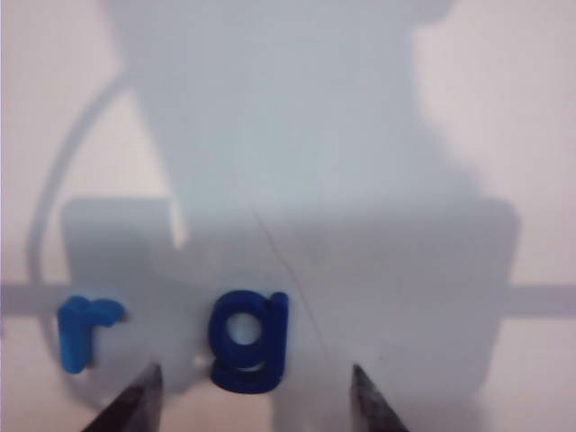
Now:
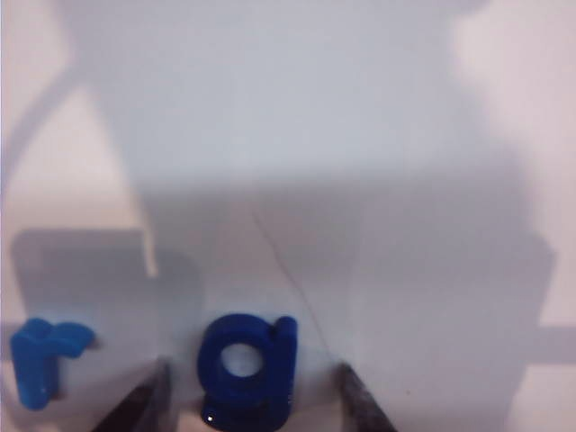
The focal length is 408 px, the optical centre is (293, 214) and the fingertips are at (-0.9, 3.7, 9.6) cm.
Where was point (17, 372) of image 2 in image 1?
[61, 338]
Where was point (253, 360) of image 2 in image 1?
[253, 330]
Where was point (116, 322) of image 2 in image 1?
[142, 298]
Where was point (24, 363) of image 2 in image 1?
[68, 329]
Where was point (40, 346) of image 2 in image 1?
[81, 317]
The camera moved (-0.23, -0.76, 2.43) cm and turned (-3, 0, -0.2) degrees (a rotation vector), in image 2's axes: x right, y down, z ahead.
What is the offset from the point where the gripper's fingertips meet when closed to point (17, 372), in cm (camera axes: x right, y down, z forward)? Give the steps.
Same point in image 1: (61, 338)
Lens distortion: small
Without the rotation = (61, 338) rotated by (3, 0, 0.2) degrees = (64, 314)
Disparity in y = 314 − 372 = -58 px
Pixels from centre = 314 − 214 = 100 px
Depth = (focal length × move down − pixels from centre × move ahead) / disparity = (408 × (-0.76) − 100 × 2.43) / (-58) = (-310.08 − 243) / (-58) = -553.08 / (-58) = 9.5 cm
Right of the camera = (x − centre x) × depth / focal length = (17 − 293) × 9.5 / 408 = -6.4 cm
Down from the camera = (y − centre y) × depth / focal length = (372 − 214) × 9.5 / 408 = 3.7 cm
Offset = (right, down, depth) − fingertips = (-6.4, 3.7, 9.5) − (-0.9, 3.7, 9.6) = (-5.5, 0.0, -0.1) cm
Between the fingers? no
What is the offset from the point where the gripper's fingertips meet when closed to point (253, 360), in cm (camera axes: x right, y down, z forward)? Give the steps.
Same point in image 1: (253, 330)
Lens distortion: small
Without the rotation = (253, 330) rotated by (3, 0, 0.2) degrees = (253, 307)
Disparity in y = 307 − 360 = -53 px
Pixels from centre = 307 − 214 = 93 px
Depth = (focal length × move down − pixels from centre × move ahead) / disparity = (408 × (-0.76) − 93 × 2.43) / (-53) = (-310.08 − 225.99) / (-53) = -536.07 / (-53) = 10.1 cm
Right of the camera = (x − centre x) × depth / focal length = (253 − 293) × 10.1 / 408 = -1.0 cm
Down from the camera = (y − centre y) × depth / focal length = (360 − 214) × 10.1 / 408 = 3.6 cm
Offset = (right, down, depth) − fingertips = (-1.0, 3.6, 10.1) − (-0.9, 3.7, 9.6) = (-0.1, -0.1, 0.5) cm
Between the fingers? maybe
